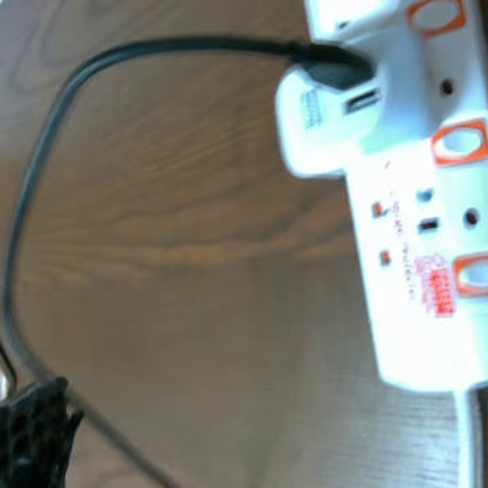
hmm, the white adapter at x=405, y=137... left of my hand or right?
right

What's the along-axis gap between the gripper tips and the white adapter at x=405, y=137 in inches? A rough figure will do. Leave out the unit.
4

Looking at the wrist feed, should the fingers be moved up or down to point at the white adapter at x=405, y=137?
up

